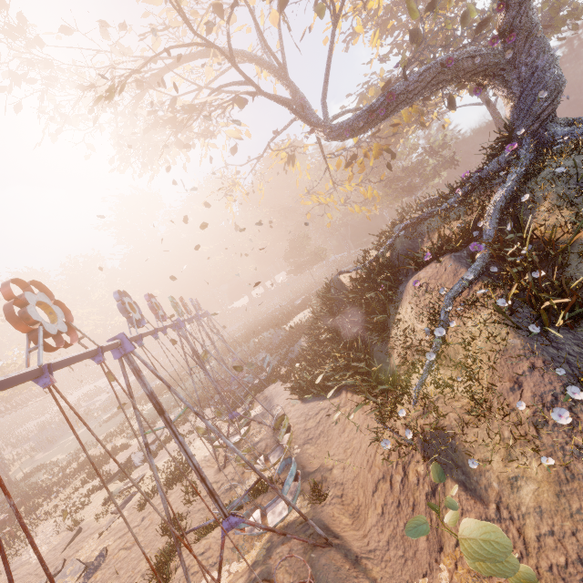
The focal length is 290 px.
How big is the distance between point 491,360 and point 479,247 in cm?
371

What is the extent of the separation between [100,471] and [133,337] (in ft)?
59.4

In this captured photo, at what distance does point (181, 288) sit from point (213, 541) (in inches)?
2765

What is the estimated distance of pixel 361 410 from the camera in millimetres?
10609

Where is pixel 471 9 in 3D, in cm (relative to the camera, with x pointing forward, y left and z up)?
(1568, -968, 1517)

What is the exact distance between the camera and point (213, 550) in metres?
8.26

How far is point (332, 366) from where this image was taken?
13320mm

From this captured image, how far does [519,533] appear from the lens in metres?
4.88

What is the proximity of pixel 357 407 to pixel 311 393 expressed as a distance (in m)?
4.35

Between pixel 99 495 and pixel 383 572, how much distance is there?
56.9ft

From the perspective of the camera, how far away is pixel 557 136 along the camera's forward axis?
1028 cm

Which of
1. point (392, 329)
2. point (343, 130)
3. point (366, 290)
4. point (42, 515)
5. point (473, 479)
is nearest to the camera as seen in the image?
point (473, 479)

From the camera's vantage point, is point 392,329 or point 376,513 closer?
point 376,513

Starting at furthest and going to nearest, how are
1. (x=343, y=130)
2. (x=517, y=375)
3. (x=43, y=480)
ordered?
(x=43, y=480), (x=343, y=130), (x=517, y=375)

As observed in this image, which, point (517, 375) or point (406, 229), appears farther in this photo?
point (406, 229)

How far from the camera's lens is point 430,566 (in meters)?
5.64

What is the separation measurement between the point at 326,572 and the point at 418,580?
1.78 meters

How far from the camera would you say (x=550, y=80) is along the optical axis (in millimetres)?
10062

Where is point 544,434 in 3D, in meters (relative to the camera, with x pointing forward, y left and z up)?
(5.32, -4.61, -2.62)

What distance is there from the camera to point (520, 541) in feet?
15.8

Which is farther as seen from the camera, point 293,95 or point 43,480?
point 43,480

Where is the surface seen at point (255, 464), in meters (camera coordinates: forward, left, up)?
(9.98, 1.23, -5.91)

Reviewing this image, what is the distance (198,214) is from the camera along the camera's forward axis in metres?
75.4
